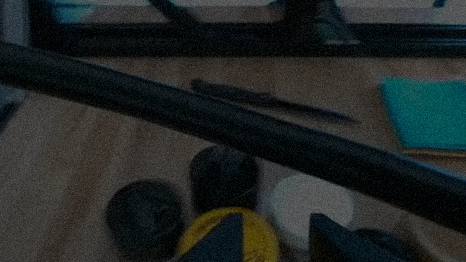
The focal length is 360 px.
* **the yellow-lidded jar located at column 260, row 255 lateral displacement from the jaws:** left: 0.3 cm
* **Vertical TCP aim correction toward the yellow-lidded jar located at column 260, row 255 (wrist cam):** down
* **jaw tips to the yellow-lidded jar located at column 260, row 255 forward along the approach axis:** 5.0 cm
